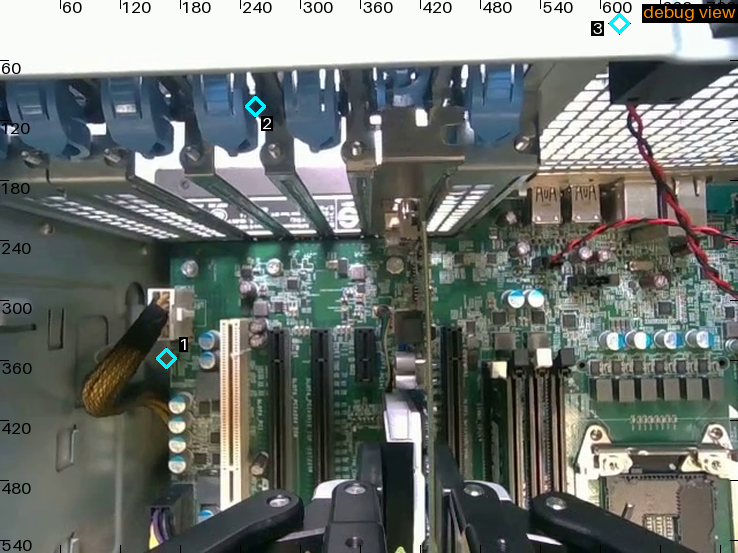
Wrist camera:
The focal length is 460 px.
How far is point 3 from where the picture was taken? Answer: That's 2.7 in.
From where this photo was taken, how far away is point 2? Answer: It's about 4.3 in away.
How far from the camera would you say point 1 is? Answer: The camera is 8.6 in from point 1.
